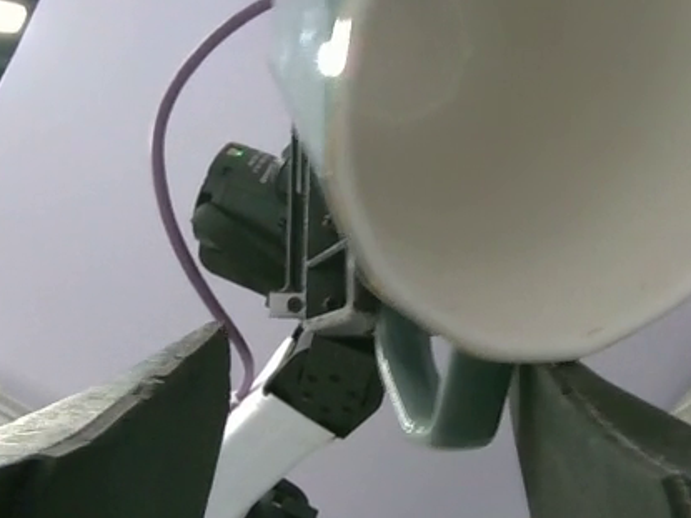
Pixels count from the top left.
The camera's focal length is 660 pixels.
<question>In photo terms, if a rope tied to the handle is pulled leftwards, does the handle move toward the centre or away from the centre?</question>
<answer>toward the centre</answer>
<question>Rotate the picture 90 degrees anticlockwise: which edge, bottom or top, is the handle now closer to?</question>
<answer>top</answer>
